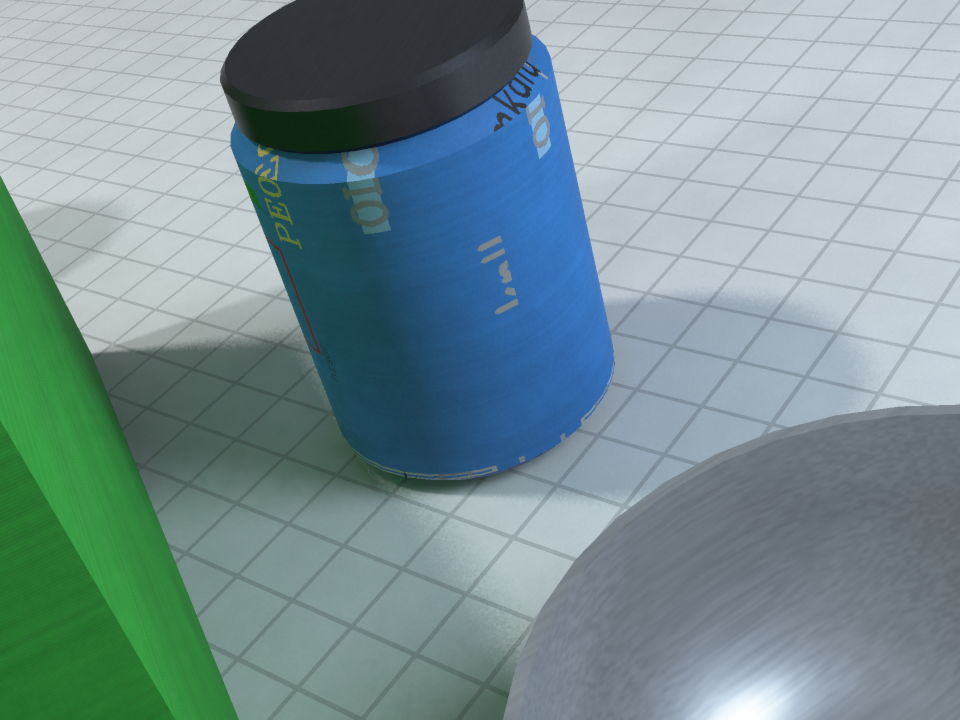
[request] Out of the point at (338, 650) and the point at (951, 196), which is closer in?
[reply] The point at (338, 650).
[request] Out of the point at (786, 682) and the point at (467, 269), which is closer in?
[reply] The point at (786, 682).
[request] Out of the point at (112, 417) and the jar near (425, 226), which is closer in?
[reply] The jar near (425, 226).
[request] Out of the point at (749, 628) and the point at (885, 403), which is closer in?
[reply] The point at (749, 628).
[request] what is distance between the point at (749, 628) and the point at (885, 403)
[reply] 0.105 m.
